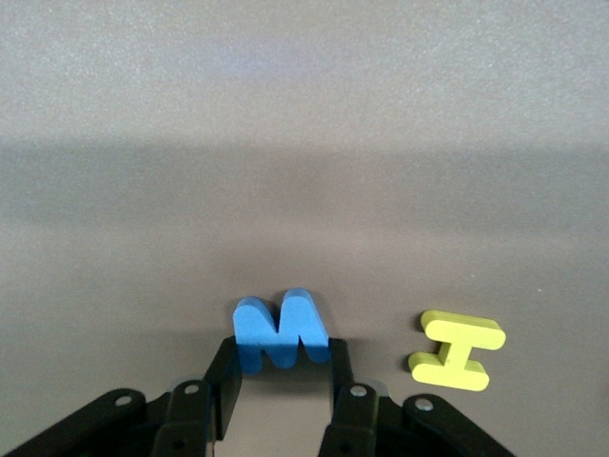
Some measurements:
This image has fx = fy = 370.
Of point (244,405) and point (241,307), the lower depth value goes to point (241,307).
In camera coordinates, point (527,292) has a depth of 14 cm.
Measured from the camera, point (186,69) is 12 cm away.
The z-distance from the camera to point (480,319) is 15 cm.
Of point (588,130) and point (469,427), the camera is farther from point (588,130).
